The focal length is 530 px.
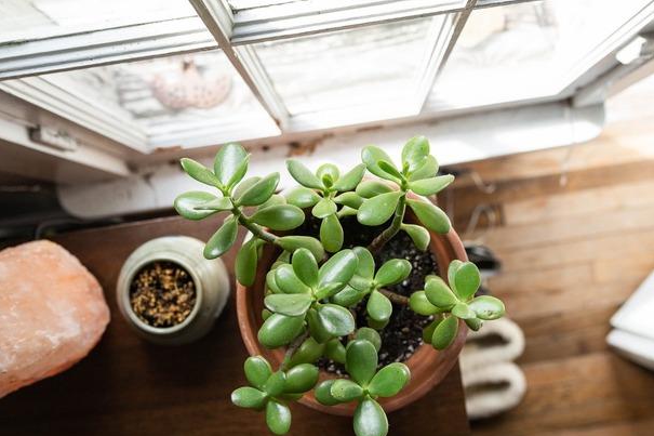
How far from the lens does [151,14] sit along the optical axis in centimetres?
64

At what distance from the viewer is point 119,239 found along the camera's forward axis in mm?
900

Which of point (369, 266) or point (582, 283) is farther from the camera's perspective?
point (582, 283)

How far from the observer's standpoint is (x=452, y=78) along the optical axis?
3.27ft

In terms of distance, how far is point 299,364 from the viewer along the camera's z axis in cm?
62

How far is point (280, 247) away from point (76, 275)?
0.35 meters

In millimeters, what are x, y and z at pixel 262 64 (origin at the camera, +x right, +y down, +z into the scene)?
(-97, -231, 802)

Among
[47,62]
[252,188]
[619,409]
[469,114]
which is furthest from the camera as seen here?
[619,409]

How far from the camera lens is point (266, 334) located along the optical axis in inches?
21.2

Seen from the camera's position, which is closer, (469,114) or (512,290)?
(469,114)

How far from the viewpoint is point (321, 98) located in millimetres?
1016

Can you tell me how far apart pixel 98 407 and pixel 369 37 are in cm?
75

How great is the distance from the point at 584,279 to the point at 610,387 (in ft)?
0.99

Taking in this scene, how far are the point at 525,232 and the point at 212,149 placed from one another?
36.4 inches

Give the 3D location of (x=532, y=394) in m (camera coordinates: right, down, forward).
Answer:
(0.57, 0.49, 1.48)

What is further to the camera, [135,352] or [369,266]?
[135,352]

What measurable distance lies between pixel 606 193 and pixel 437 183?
116 cm

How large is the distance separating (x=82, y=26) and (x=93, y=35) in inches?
0.7

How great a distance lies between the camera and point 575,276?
4.92 feet

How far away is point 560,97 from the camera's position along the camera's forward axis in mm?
1084

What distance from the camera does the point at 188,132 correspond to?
1021 millimetres

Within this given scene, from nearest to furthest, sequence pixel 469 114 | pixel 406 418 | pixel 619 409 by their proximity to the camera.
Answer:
pixel 406 418, pixel 469 114, pixel 619 409

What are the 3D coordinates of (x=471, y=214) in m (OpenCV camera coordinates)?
(0.41, -0.01, 1.51)
